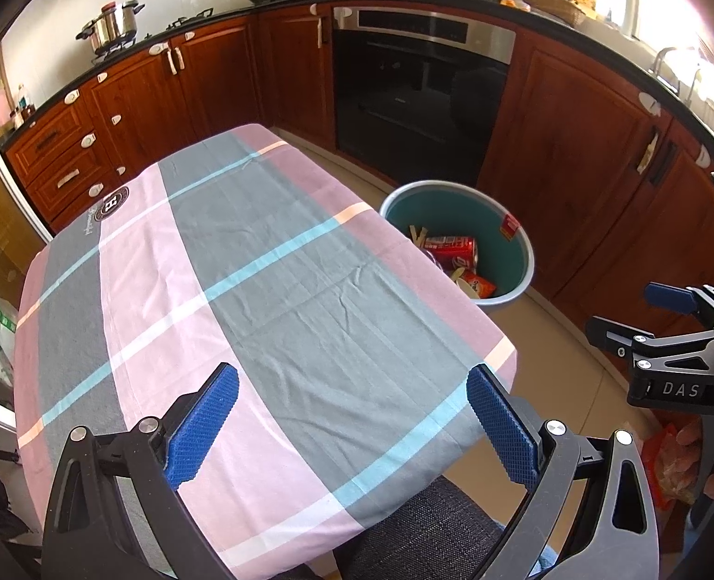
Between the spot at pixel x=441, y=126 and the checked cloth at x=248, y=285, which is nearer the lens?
The checked cloth at x=248, y=285 sits closer.

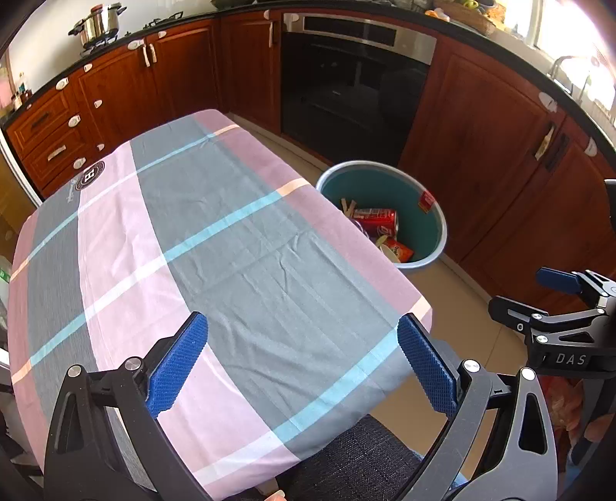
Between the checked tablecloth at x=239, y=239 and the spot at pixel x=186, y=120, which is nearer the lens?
The checked tablecloth at x=239, y=239 sits closer.

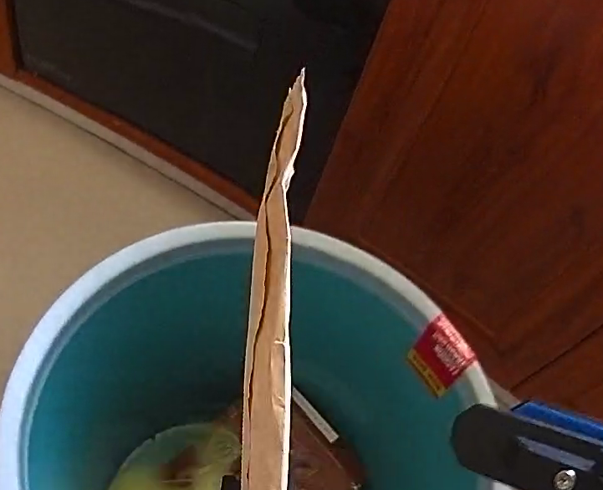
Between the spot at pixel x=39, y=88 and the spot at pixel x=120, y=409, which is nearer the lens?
The spot at pixel x=120, y=409 sits closer.

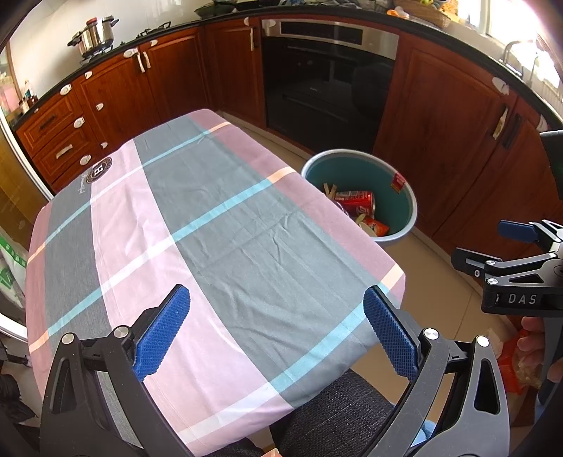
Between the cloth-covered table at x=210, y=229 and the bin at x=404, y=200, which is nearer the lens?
The cloth-covered table sits closer.

